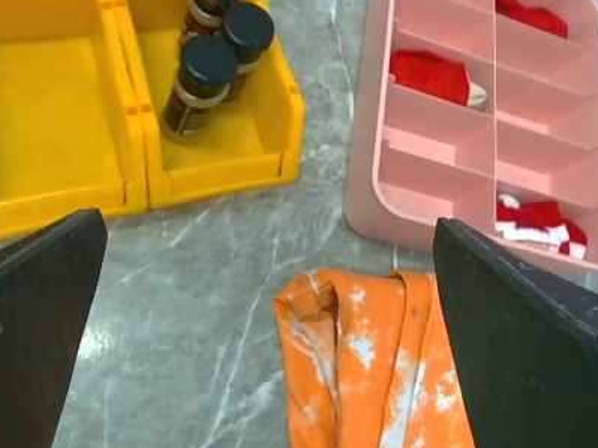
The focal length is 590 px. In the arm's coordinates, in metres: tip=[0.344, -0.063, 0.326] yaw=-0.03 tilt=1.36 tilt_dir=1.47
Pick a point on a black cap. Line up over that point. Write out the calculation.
Black cap: at (245, 27)
Spot straight below the gripper: (140, 367)
Gap right in the image ≈ 0.034 m
Gap up in the image ≈ 0.221 m
Image right, in the arm's axes = (cos(yaw), sin(yaw)) = (cos(-0.03), sin(-0.03)) = (1.000, -0.030)
Image up, in the arm's axes = (-sin(yaw), cos(yaw)) = (0.030, 1.000)
Move = gap right * image right + gap up * image up = 0.034 * (1.000, -0.030) + 0.221 * (0.030, 1.000) = (0.041, 0.220) m
New position = tip + move = (0.344, -0.063) + (0.041, 0.220) = (0.385, 0.157) m
Length of the move = sqrt(0.041^2 + 0.220^2) = 0.224 m
Lined up before moving (within 0.02 m)? 0.224 >= 0.02, so no
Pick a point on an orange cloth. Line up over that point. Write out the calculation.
Orange cloth: at (381, 442)
Spot straight below the gripper: (140, 367)
Gap right in the image ≈ 0.164 m
Gap up in the image ≈ -0.046 m
Image right, in the arm's axes = (cos(yaw), sin(yaw)) = (cos(-0.03), sin(-0.03)) = (1.000, -0.030)
Image up, in the arm's axes = (-sin(yaw), cos(yaw)) = (0.030, 1.000)
Move = gap right * image right + gap up * image up = 0.164 * (1.000, -0.030) + (-0.046) * (0.030, 1.000) = (0.163, -0.051) m
New position = tip + move = (0.344, -0.063) + (0.163, -0.051) = (0.507, -0.114) m
Length of the move = sqrt(0.163^2 + (-0.051)^2) = 0.171 m
Lined up before moving (within 0.02 m)? 0.171 >= 0.02, so no
